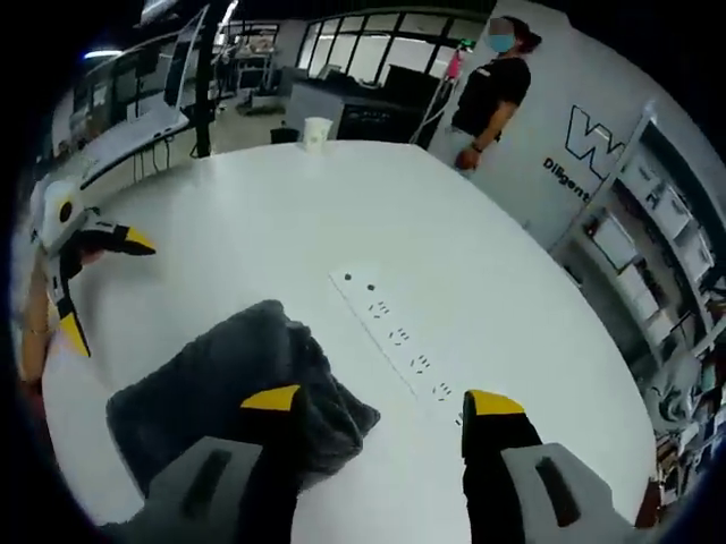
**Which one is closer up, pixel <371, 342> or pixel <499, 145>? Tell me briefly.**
Looks like pixel <371, 342>.

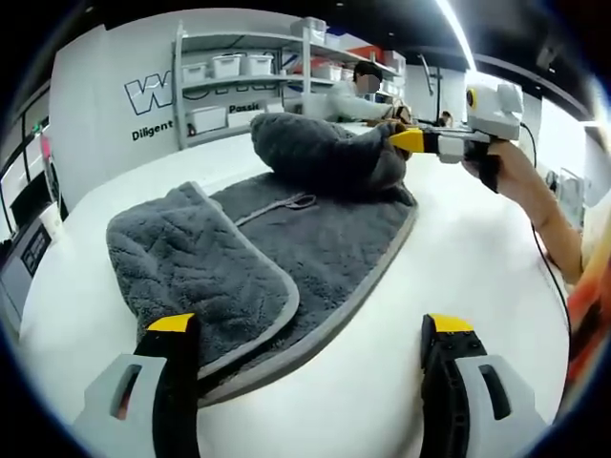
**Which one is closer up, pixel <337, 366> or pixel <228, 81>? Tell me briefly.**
Looks like pixel <337, 366>.

